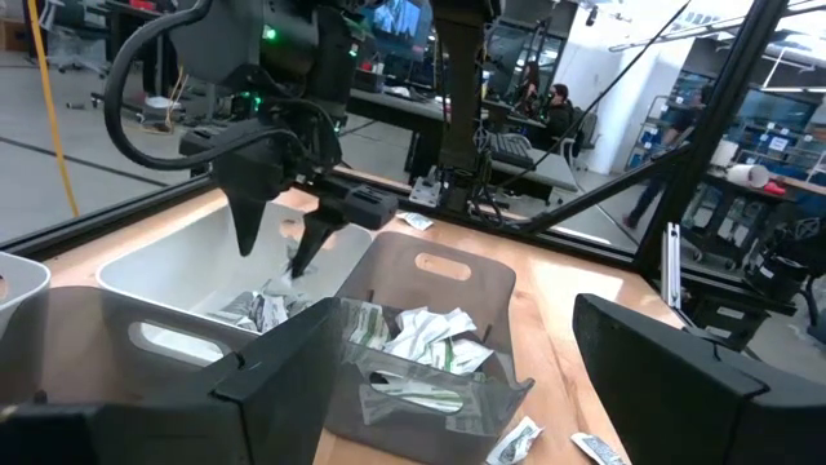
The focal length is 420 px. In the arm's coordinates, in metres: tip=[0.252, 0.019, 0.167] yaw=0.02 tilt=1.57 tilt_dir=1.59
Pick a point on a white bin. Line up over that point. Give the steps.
White bin: pixel (187, 273)
Where the gripper would land: below the picture
Gap right in the picture ≈ -0.177 m
Gap up in the picture ≈ 0.227 m
Picture right, in the arm's axes = (cos(yaw), sin(yaw)) = (cos(0.02), sin(0.02)) = (1.000, 0.020)
Picture up, in the arm's axes = (-sin(yaw), cos(yaw)) = (-0.020, 1.000)
Move = gap right · picture right + gap up · picture up = -0.177 · (1.000, 0.020) + 0.227 · (-0.020, 1.000) = (-0.182, 0.223) m
Goal = tip + move = (0.252, 0.019) + (-0.182, 0.223) = (0.070, 0.242) m
Distance to move = √((-0.182)² + 0.223²) = 0.288 m
Lined up to begin with (within 0.02 m)? 0.288 ≥ 0.02, so no
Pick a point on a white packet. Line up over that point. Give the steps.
White packet: pixel (525, 432)
Where the gripper would land: below the picture
Gap right in the picture ≈ 0.119 m
Gap up in the picture ≈ 0.155 m
Picture right, in the arm's axes = (cos(yaw), sin(yaw)) = (cos(0.02), sin(0.02)) = (1.000, 0.020)
Picture up, in the arm's axes = (-sin(yaw), cos(yaw)) = (-0.020, 1.000)
Move = gap right · picture right + gap up · picture up = 0.119 · (1.000, 0.020) + 0.155 · (-0.020, 1.000) = (0.116, 0.157) m
Goal = tip + move = (0.252, 0.019) + (0.116, 0.157) = (0.368, 0.176) m
Distance to move = √(0.116² + 0.157²) = 0.195 m
Lined up to begin with (within 0.02 m)? 0.195 ≥ 0.02, so no
